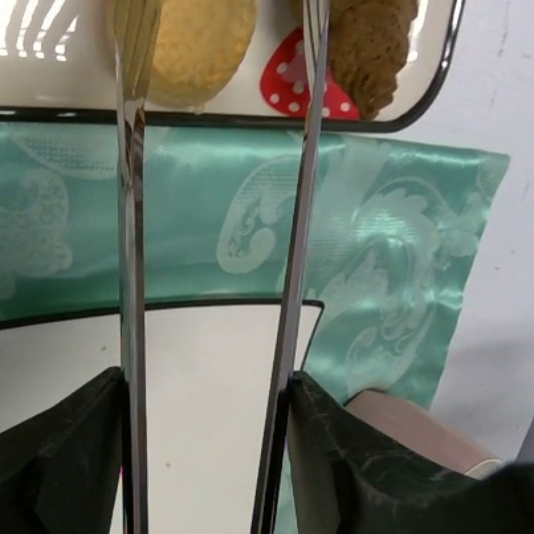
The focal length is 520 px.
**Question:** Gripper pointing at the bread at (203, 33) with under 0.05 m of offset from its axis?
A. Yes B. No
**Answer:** A. Yes

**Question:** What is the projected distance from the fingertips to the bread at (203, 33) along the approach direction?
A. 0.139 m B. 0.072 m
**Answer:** A. 0.139 m

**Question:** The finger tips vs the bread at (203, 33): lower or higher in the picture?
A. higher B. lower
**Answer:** B. lower

